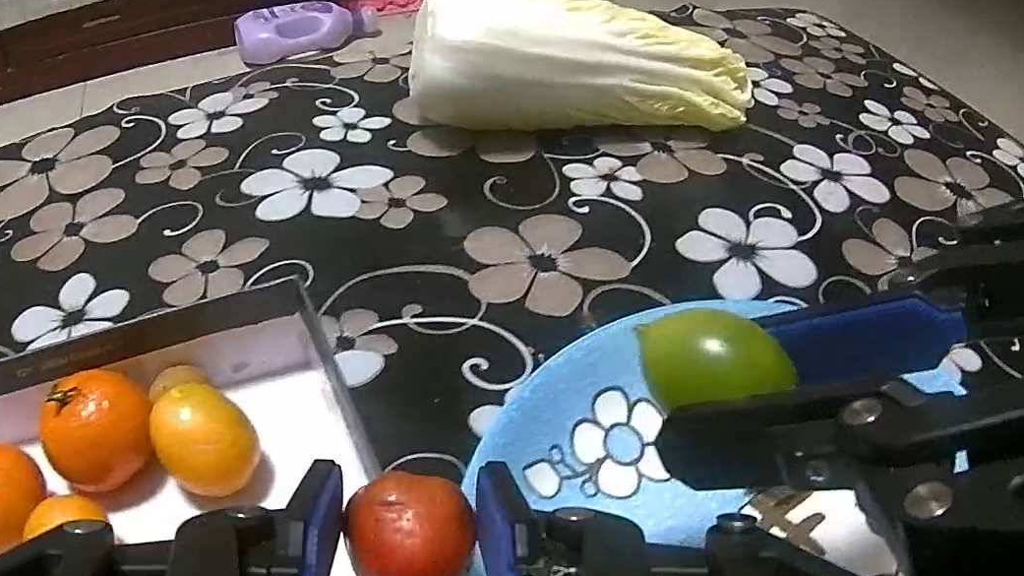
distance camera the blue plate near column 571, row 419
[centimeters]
23.7 cm
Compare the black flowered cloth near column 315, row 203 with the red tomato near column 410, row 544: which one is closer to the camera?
The red tomato
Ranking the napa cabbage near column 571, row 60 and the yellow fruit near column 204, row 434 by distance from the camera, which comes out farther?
The napa cabbage
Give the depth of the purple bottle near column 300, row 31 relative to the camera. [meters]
1.548 m
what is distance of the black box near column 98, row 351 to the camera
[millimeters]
245 mm
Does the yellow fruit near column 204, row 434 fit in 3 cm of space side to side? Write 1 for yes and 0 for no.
0
